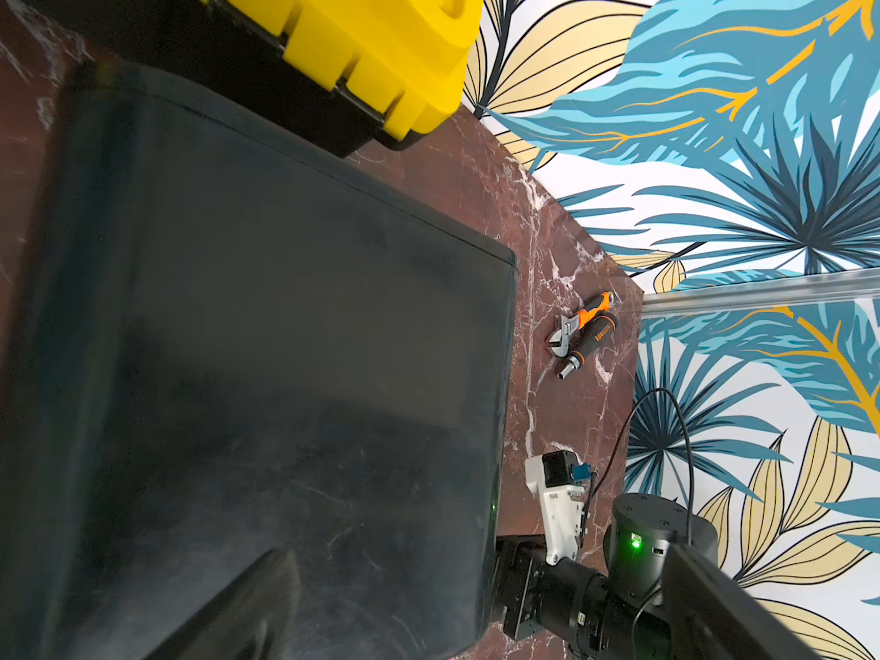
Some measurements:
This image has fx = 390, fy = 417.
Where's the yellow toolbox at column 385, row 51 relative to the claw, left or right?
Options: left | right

left

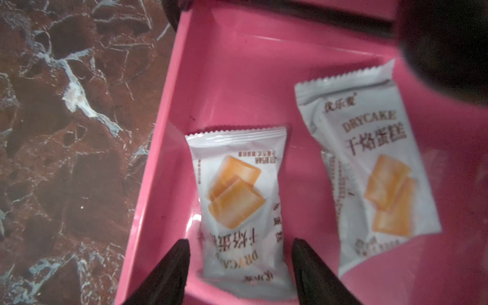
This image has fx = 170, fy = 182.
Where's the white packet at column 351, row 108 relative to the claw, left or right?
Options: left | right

right

